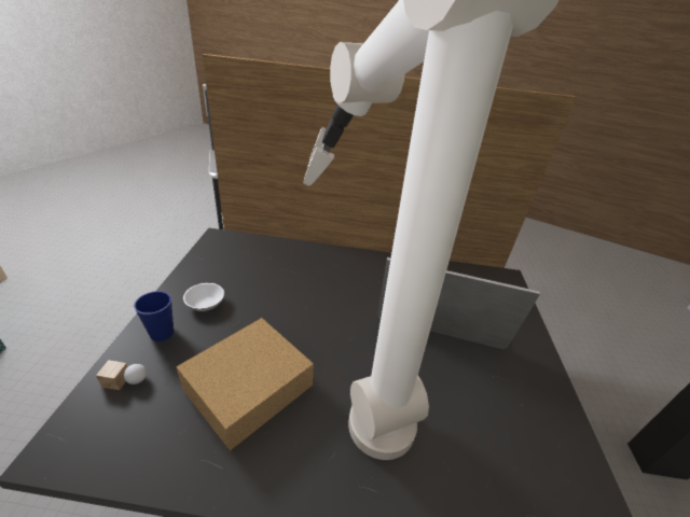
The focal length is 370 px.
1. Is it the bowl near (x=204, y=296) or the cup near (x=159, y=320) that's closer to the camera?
cup
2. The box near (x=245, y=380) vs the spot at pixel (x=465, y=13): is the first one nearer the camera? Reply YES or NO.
NO
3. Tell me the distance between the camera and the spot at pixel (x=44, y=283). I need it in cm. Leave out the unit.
190.8
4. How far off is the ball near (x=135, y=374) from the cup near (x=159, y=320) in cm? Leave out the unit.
12.8
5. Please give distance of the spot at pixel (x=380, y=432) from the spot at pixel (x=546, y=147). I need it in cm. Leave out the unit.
104.1
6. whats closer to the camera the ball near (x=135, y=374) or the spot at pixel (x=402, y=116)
ball near (x=135, y=374)
